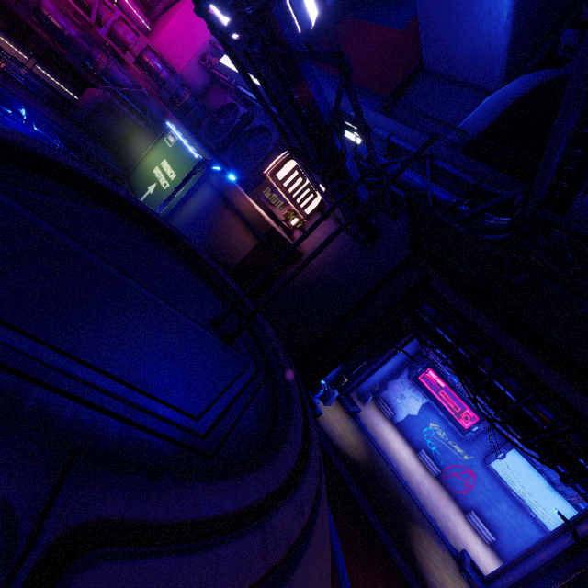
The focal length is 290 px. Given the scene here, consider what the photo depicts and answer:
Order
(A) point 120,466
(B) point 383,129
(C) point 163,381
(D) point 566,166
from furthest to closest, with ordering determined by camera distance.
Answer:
1. (B) point 383,129
2. (D) point 566,166
3. (C) point 163,381
4. (A) point 120,466

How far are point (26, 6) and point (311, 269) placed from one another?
22.8 m

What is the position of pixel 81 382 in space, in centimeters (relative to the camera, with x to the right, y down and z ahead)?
(-103, 43, 142)

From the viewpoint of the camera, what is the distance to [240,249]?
50.3 feet

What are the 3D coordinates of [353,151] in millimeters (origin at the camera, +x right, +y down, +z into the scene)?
(2992, -7213, 14844)

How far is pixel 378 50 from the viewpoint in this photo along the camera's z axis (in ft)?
91.3

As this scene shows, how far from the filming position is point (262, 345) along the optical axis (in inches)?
139

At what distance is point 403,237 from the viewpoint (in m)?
14.5

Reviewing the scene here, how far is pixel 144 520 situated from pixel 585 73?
22.6ft

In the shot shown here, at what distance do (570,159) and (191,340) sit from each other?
7.86m

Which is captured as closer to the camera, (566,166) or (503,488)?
(566,166)

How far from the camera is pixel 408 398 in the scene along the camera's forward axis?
31.0 meters

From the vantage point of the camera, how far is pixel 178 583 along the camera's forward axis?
1.02m

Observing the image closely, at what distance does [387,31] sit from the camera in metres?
28.0

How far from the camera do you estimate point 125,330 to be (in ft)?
6.34

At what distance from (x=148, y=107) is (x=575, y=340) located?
2866 cm

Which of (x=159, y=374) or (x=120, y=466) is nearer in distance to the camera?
(x=120, y=466)

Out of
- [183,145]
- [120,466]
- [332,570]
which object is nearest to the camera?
[120,466]

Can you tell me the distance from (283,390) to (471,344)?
15.7 meters

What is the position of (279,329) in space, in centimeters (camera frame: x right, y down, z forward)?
(-79, 195, 1623)

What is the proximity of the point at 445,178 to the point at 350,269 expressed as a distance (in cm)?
636

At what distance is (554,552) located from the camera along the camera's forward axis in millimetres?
14812

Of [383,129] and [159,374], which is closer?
[159,374]
